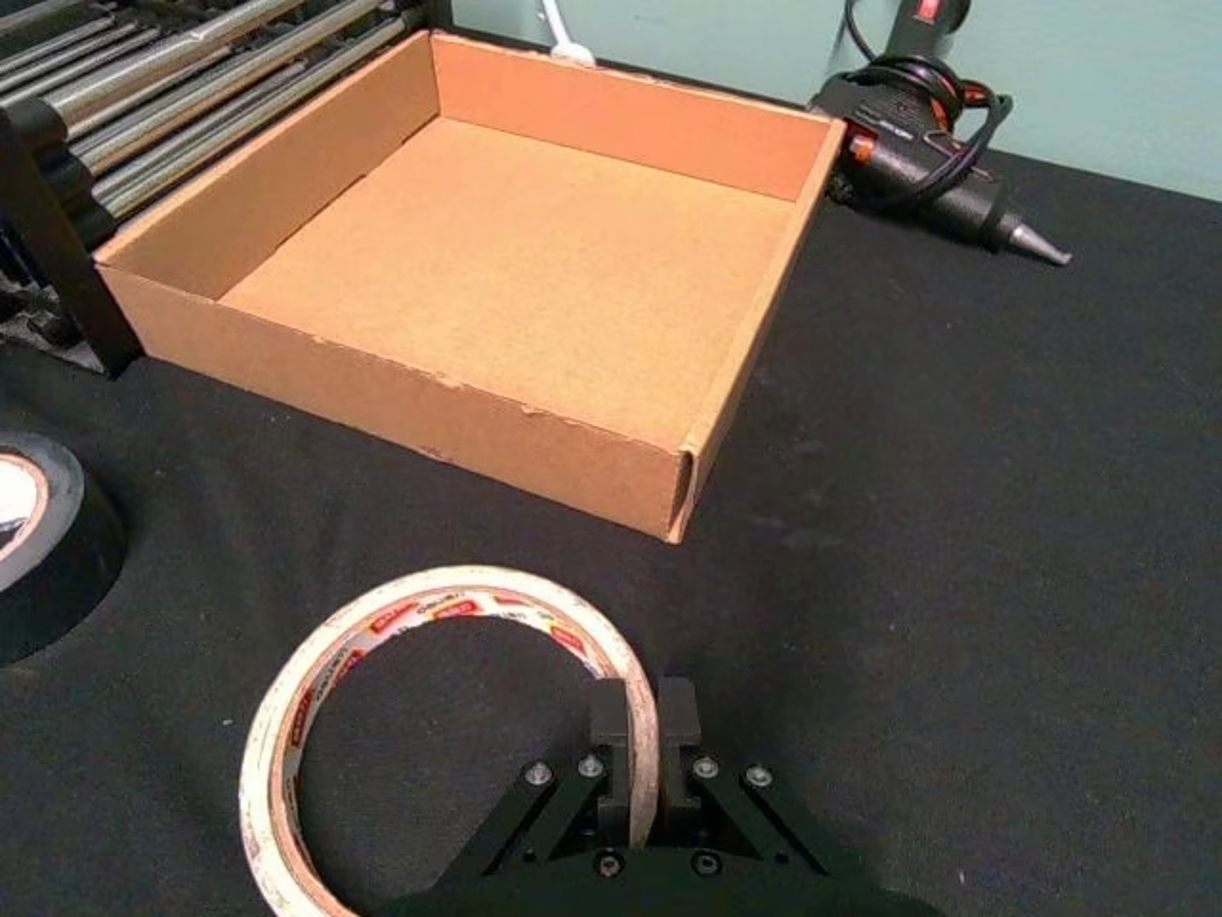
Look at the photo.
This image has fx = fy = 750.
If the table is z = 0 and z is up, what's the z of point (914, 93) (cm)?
4.2 centimetres

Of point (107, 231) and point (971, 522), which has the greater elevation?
Point (107, 231)

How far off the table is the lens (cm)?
18.0 centimetres

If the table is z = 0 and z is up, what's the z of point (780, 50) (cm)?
1.9 centimetres

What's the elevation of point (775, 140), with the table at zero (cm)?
2.5 centimetres

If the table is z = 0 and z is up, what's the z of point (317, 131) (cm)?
3.1 centimetres

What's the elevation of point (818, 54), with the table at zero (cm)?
2.0 centimetres

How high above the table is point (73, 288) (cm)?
3.4 centimetres

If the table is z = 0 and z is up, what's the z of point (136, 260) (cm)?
3.2 centimetres

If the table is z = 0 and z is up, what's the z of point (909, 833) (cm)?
0.0 centimetres

